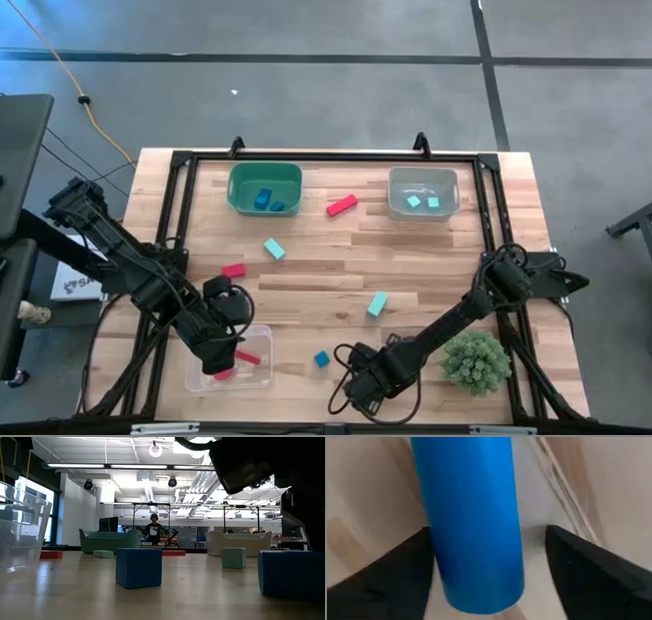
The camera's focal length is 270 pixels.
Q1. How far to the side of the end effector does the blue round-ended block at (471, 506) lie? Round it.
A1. Left: 0.01 metres

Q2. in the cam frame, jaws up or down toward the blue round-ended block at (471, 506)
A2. Up

